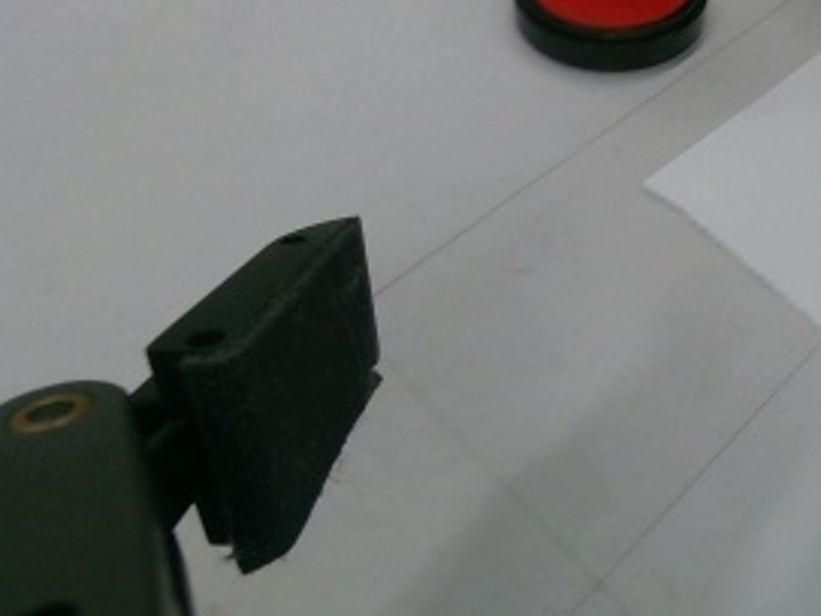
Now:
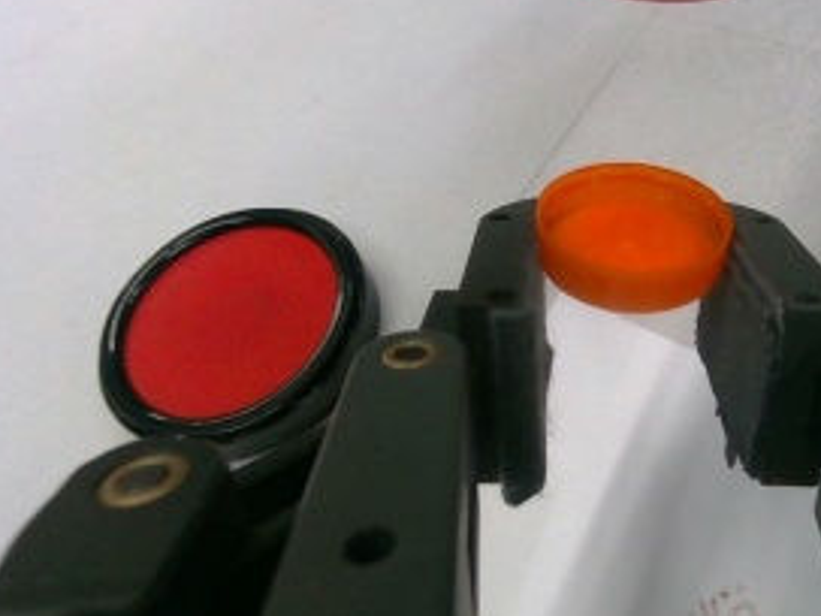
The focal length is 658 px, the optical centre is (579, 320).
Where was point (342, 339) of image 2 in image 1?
[693, 8]
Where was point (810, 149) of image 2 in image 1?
out of view
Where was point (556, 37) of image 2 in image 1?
out of view
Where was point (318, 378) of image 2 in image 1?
[675, 24]
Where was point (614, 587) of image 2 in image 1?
out of view
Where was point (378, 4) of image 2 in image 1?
out of view
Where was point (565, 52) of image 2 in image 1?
out of view
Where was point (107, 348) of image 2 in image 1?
out of view
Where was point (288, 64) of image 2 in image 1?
out of view
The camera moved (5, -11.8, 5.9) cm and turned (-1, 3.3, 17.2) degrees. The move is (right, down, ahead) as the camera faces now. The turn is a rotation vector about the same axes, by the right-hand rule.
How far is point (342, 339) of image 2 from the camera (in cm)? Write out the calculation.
Match in image 1: (693, 8)
Lens distortion: small
Without the rotation = (693, 8) rotated by (1, -3.3, -17.2) degrees = (557, -19)
Shift in y = -19 - 339 = -358 px
Pixels from centre = -19 - 320 = -339 px
Depth = (focal length * move down - pixels from centre * move ahead) / shift = (658 * (-11.8) - (-339) * 5.9) / (-358) = (-7764.4 - (-2000.1)) / (-358) = -5764.3 / (-358) = 16.1 cm
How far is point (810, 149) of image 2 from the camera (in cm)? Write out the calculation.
Match in image 1: out of view, so can't triangulate
Depth by eye ~ 19.1 cm
